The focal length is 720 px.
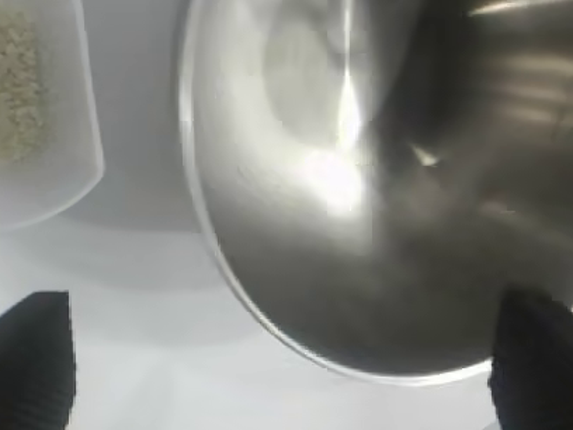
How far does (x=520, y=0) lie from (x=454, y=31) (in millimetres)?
29

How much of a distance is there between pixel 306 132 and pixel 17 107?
0.373 feet

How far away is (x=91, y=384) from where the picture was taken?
315 millimetres

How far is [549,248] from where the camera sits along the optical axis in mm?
271

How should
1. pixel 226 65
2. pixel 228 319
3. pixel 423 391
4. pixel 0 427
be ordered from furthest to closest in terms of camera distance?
1. pixel 423 391
2. pixel 228 319
3. pixel 226 65
4. pixel 0 427

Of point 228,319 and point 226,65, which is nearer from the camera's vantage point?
point 226,65

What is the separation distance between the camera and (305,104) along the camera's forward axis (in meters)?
0.30

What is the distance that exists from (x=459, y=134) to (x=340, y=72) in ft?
0.18

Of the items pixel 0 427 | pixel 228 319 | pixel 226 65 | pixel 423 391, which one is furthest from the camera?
pixel 423 391

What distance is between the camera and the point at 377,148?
0.31 m

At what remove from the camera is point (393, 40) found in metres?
0.30

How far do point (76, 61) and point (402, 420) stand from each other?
26.2cm

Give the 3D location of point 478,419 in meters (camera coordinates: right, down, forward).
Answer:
(0.113, 0.120, 0.439)

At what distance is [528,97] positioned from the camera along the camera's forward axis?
287 mm

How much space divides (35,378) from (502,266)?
0.656ft

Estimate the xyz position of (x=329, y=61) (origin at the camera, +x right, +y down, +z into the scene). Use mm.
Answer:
(18, -65, 302)

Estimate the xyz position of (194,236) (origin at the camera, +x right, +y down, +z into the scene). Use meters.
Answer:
(-0.041, 0.010, 0.323)

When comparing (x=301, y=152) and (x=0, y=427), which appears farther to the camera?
(x=301, y=152)

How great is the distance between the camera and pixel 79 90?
0.28 meters

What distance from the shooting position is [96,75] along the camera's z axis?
0.936 ft

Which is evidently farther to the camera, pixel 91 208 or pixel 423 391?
pixel 423 391

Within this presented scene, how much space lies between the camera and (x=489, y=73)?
0.29m

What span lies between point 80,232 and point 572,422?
23.5 centimetres
